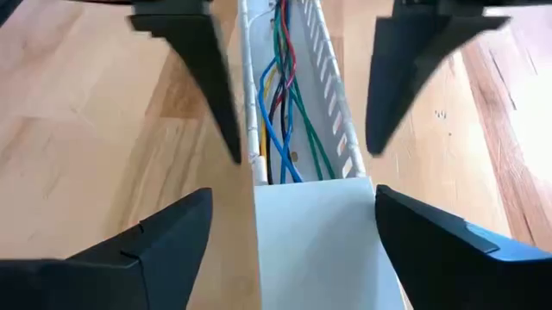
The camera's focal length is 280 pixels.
> Say the depth of the surface at column 389, row 277.
It's roughly 9.1cm from the lens.
> The surface at column 466, row 266 — depth?
Close to 6.3cm.
> The surface at column 458, row 227 — depth?
The camera is 7.1cm from the surface at column 458, row 227.
> Camera-to-surface at column 62, row 190 range?
Somewhere near 16.4cm.
> how far away is the surface at column 113, row 41 from the camera in this shot
Roughly 21.6cm from the viewpoint.
> Camera distance of the surface at column 193, row 234?
Its depth is about 8.5cm.
> The surface at column 193, row 234 from the surface at column 113, row 41, distance?
About 20.1cm, straight-line.
